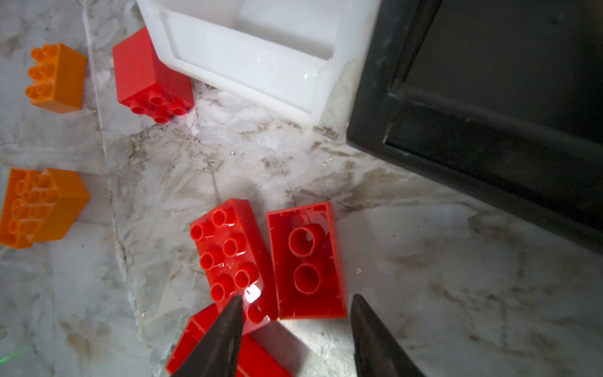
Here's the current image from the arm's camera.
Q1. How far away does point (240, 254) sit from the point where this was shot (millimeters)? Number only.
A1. 114

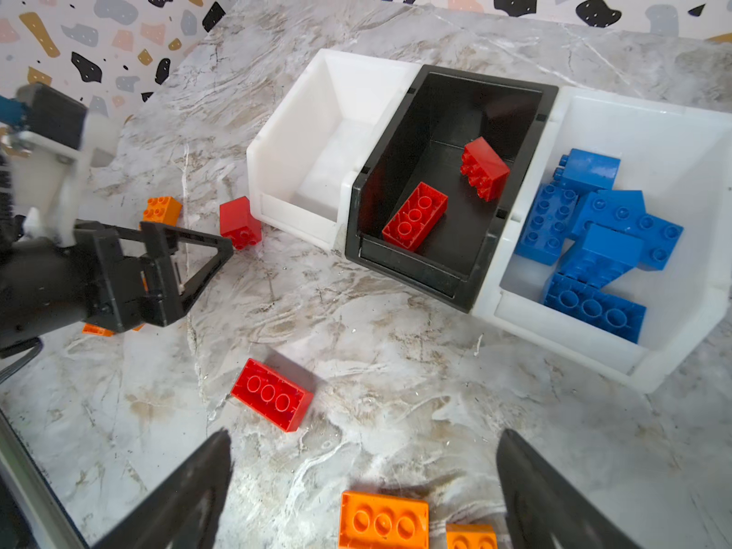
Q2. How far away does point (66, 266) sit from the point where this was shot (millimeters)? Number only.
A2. 195

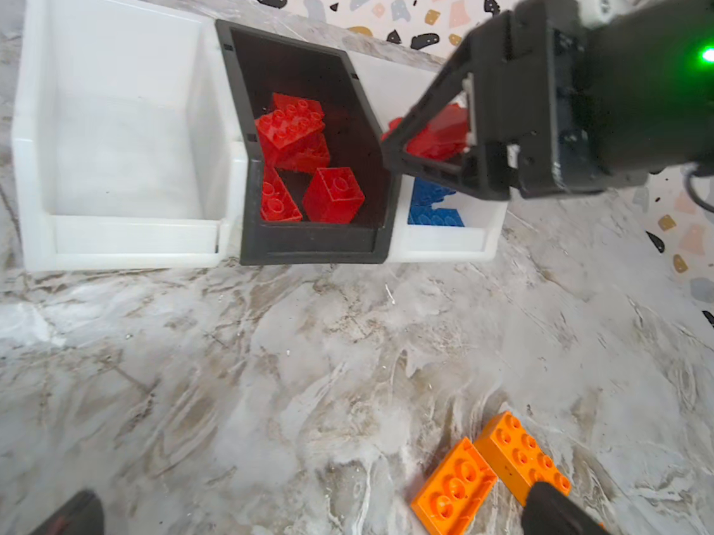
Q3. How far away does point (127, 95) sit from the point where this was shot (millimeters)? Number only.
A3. 334

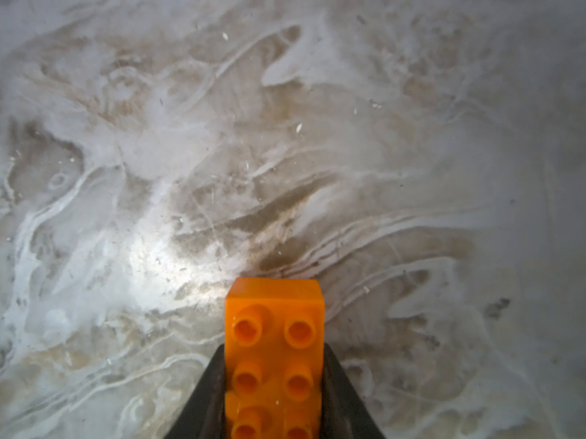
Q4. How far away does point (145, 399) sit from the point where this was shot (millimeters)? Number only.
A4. 104

